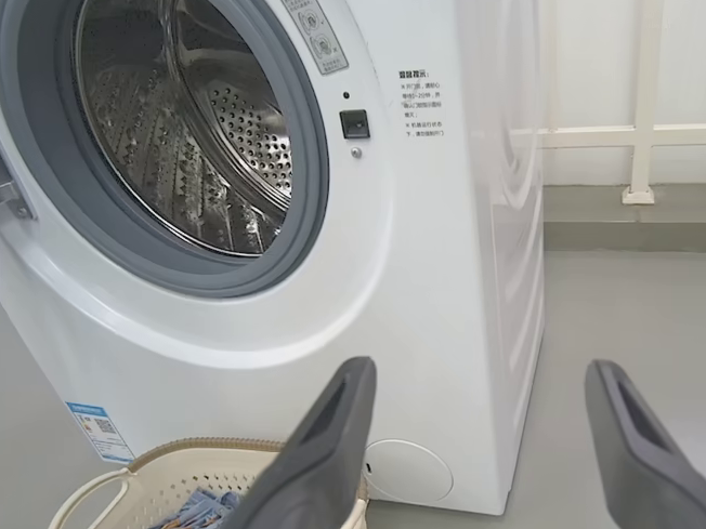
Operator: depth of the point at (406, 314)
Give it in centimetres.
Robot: 46.8
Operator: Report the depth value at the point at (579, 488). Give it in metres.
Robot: 0.584
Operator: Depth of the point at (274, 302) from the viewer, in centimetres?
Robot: 54.9
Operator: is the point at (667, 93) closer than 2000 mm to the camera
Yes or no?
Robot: yes
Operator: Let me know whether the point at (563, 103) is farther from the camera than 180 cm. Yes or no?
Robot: no
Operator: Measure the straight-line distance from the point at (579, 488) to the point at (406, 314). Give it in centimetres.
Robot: 32.8
